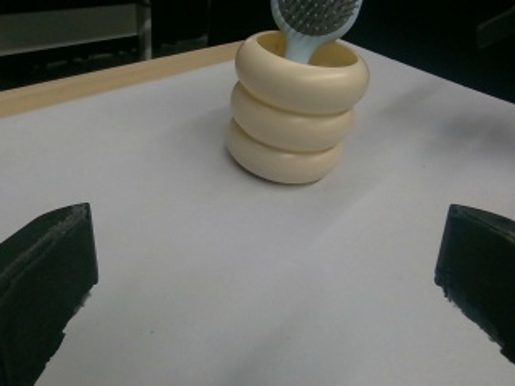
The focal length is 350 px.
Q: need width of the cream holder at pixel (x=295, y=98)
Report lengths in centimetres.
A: 9.6 centimetres
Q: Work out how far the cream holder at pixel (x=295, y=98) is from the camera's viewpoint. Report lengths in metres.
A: 0.240 metres
